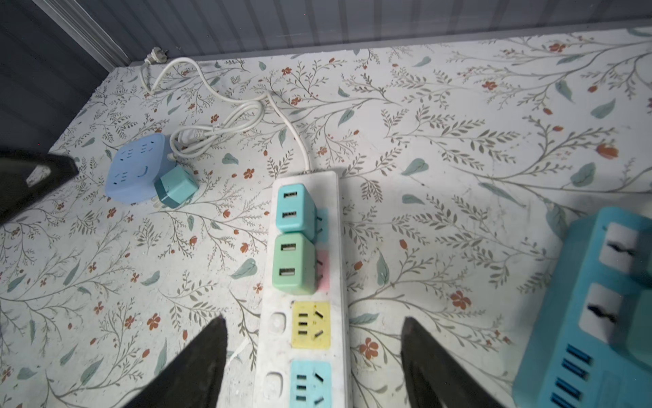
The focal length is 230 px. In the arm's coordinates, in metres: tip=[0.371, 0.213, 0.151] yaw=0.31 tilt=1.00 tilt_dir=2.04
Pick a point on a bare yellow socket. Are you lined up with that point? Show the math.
Bare yellow socket: pixel (310, 325)
Spot straight below the gripper: (343, 332)
Gap right in the image ~ -0.029 m
Gap up in the image ~ 0.005 m
Image right, in the arm's axes = (cos(yaw), sin(yaw)) = (cos(0.31), sin(0.31)) = (0.952, 0.305)
Image up, in the arm's axes = (-sin(yaw), cos(yaw)) = (-0.305, 0.952)
Move = gap right * image right + gap up * image up = -0.029 * (0.952, 0.305) + 0.005 * (-0.305, 0.952) = (-0.029, -0.004) m
Goal = tip + move = (0.371, 0.213) + (-0.029, -0.004) = (0.342, 0.209) m
Length of the move = sqrt((-0.029)**2 + (-0.004)**2) = 0.029 m
Lined up (within 0.02 m)? 0.029 >= 0.02, so no
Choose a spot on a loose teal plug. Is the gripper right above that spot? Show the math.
Loose teal plug: pixel (175, 187)
Spot straight below the gripper: (343, 332)
Gap right in the image ~ -0.217 m
Gap up in the image ~ 0.164 m
Image right, in the arm's axes = (cos(yaw), sin(yaw)) = (cos(0.31), sin(0.31)) = (0.952, 0.305)
Image up, in the arm's axes = (-sin(yaw), cos(yaw)) = (-0.305, 0.952)
Move = gap right * image right + gap up * image up = -0.217 * (0.952, 0.305) + 0.164 * (-0.305, 0.952) = (-0.257, 0.090) m
Goal = tip + move = (0.371, 0.213) + (-0.257, 0.090) = (0.114, 0.303) m
Length of the move = sqrt((-0.257)**2 + 0.090**2) = 0.272 m
Lined up (within 0.02 m)? 0.272 >= 0.02, so no
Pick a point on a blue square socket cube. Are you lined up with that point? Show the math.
Blue square socket cube: pixel (136, 167)
Spot straight below the gripper: (343, 332)
Gap right in the image ~ -0.295 m
Gap up in the image ~ 0.205 m
Image right, in the arm's axes = (cos(yaw), sin(yaw)) = (cos(0.31), sin(0.31)) = (0.952, 0.305)
Image up, in the arm's axes = (-sin(yaw), cos(yaw)) = (-0.305, 0.952)
Move = gap right * image right + gap up * image up = -0.295 * (0.952, 0.305) + 0.205 * (-0.305, 0.952) = (-0.343, 0.105) m
Goal = tip + move = (0.371, 0.213) + (-0.343, 0.105) = (0.028, 0.318) m
Length of the move = sqrt((-0.343)**2 + 0.105**2) = 0.359 m
Lined up (within 0.02 m)? 0.359 >= 0.02, so no
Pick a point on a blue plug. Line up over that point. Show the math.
Blue plug: pixel (294, 208)
Spot straight below the gripper: (343, 332)
Gap right in the image ~ -0.030 m
Gap up in the image ~ 0.086 m
Image right, in the arm's axes = (cos(yaw), sin(yaw)) = (cos(0.31), sin(0.31)) = (0.952, 0.305)
Image up, in the arm's axes = (-sin(yaw), cos(yaw)) = (-0.305, 0.952)
Move = gap right * image right + gap up * image up = -0.030 * (0.952, 0.305) + 0.086 * (-0.305, 0.952) = (-0.055, 0.073) m
Goal = tip + move = (0.371, 0.213) + (-0.055, 0.073) = (0.316, 0.286) m
Length of the move = sqrt((-0.055)**2 + 0.073**2) = 0.091 m
Lined up before moving (within 0.02 m)? 0.091 >= 0.02, so no
